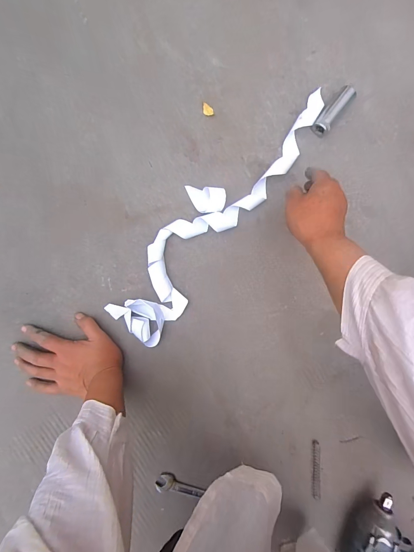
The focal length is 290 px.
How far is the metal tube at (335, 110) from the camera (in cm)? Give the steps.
Edge pixels: (351, 86), (315, 134)
True span ≈ 9.7 cm
Span in pixels = √((351 - 315)² + (134 - 86)²) = 60 px
Distance from the camera = focal length × true span / span in pixels = 290 × 9.7 / 60 = 46.9 cm
